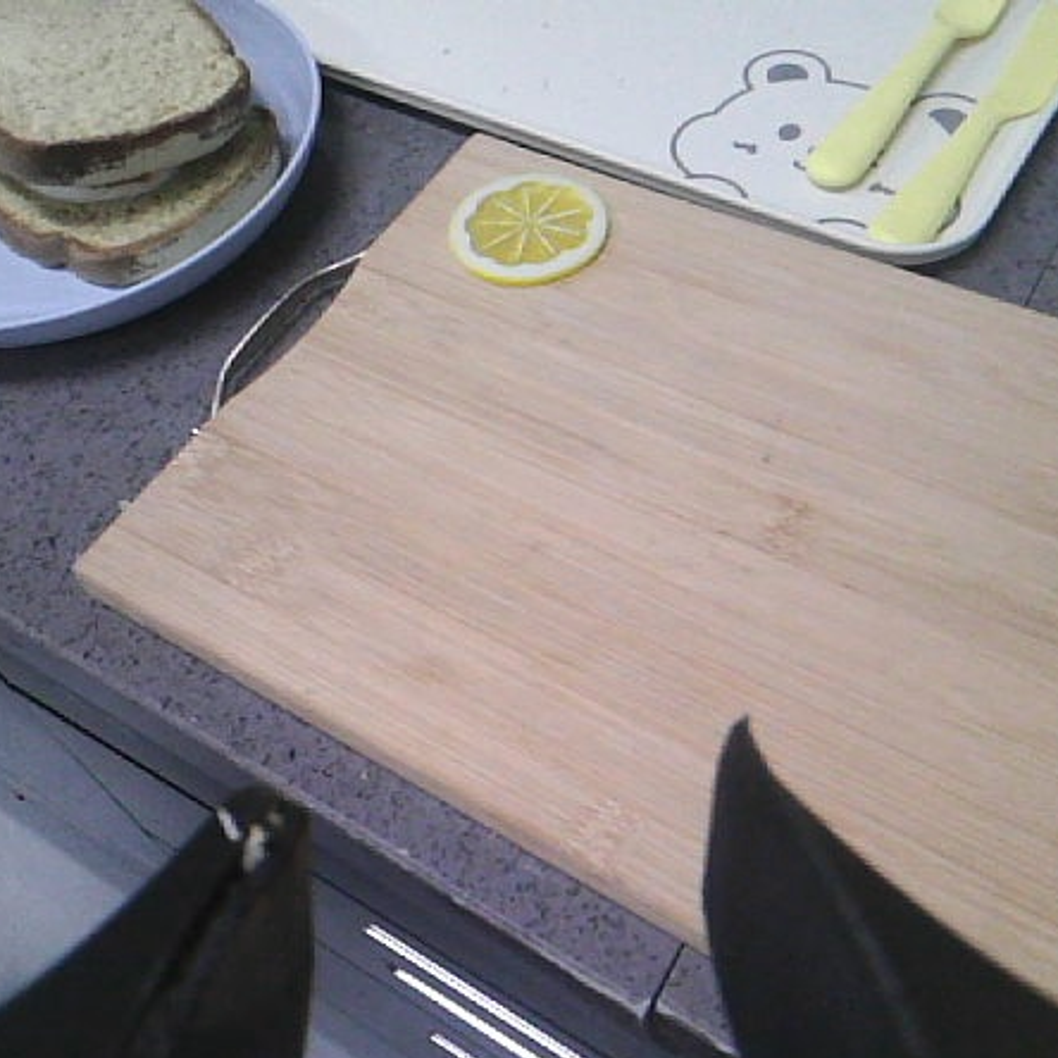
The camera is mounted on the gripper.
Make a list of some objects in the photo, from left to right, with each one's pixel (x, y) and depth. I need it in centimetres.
lemon slice: [518, 229]; 43.1 cm
yellow spoon: [842, 158]; 45.1 cm

